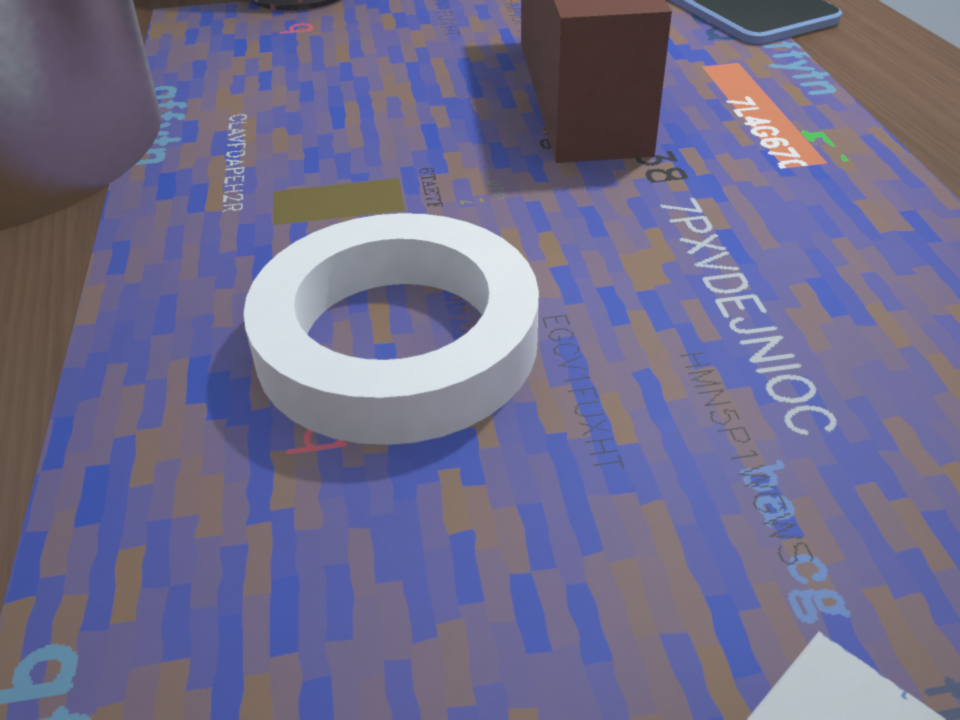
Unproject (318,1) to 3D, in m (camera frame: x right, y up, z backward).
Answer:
(-0.111, 0.247, -0.628)

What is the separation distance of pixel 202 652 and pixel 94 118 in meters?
0.291

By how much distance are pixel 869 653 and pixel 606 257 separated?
0.204 metres

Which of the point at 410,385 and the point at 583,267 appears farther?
the point at 583,267

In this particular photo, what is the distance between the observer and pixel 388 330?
376 millimetres

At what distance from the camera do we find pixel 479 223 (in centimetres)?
43.3

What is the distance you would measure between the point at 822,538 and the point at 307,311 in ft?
0.696

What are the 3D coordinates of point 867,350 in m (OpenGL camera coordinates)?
(0.153, 0.004, -0.360)

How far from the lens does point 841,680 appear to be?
0.746ft

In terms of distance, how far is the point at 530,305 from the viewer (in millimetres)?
348

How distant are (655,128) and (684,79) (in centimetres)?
9.6

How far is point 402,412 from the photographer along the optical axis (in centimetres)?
31.9

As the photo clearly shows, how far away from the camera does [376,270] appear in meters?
0.392

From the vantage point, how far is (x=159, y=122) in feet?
1.676

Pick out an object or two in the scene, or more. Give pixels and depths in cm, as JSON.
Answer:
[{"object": "block", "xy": [597, 74], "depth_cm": 44.1}]

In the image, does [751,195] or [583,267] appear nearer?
[583,267]

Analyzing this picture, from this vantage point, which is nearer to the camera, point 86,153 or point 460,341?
point 460,341

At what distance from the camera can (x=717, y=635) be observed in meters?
0.269
